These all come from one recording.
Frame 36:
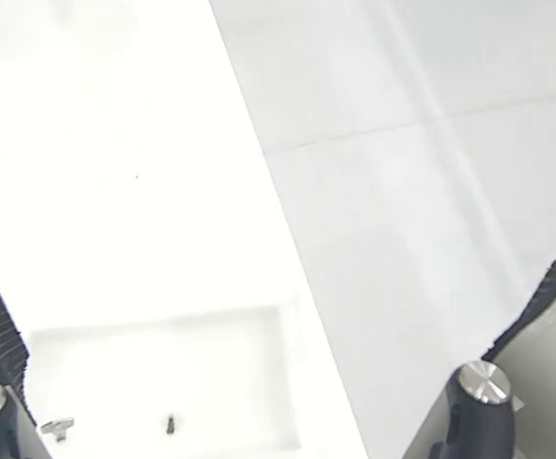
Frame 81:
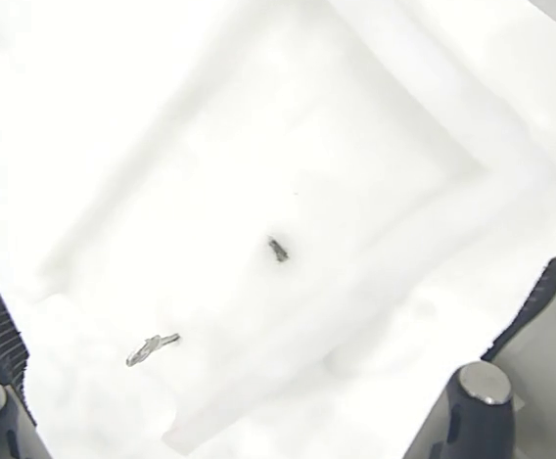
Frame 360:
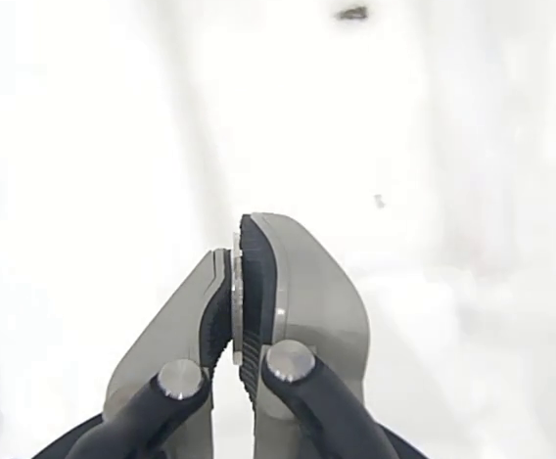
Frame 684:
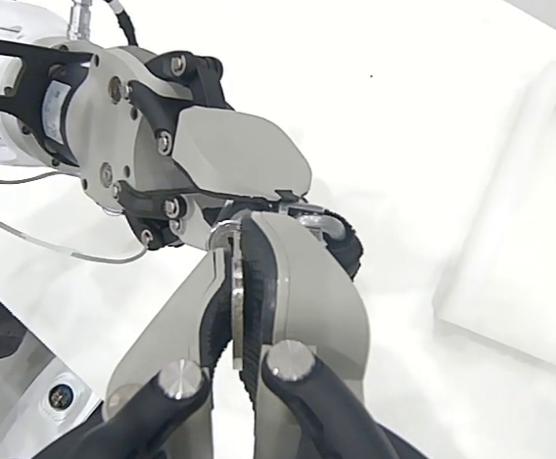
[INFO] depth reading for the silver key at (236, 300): 11.0 centimetres
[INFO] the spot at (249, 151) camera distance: 17.1 centimetres
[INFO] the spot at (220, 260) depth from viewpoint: 12.0 centimetres
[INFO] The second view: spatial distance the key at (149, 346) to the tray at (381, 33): 23.1 centimetres
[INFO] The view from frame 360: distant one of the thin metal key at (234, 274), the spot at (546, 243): the spot at (546, 243)
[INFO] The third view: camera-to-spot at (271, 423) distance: 8.8 centimetres
